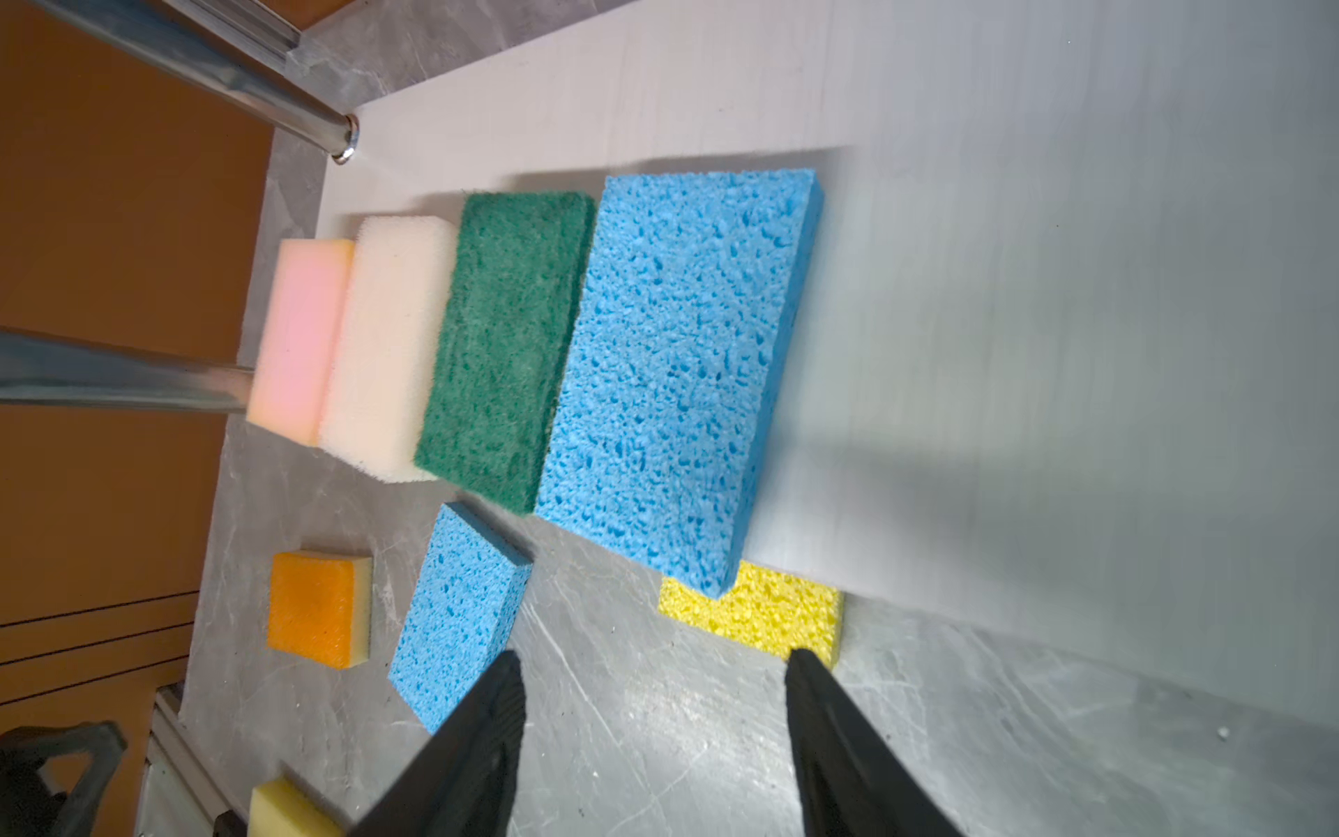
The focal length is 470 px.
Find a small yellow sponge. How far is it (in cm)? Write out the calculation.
Location: (778, 612)
Endpoints: (664, 581), (839, 632)
Size in the image = √((839 - 664)² + (632 - 581)²) = 182 px
True size ≈ 7.5 cm
Depth = focal length · true size / size in the image = 470 · 7.5 / 182 = 19.4 cm
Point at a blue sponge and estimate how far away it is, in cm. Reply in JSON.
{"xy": [704, 242], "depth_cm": 15.1}
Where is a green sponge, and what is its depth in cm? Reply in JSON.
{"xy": [523, 248], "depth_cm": 18.5}
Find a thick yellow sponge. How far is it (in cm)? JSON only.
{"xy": [281, 806], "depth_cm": 35.8}
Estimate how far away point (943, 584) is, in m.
0.123
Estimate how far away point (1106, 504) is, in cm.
10.9
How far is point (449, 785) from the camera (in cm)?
6.4
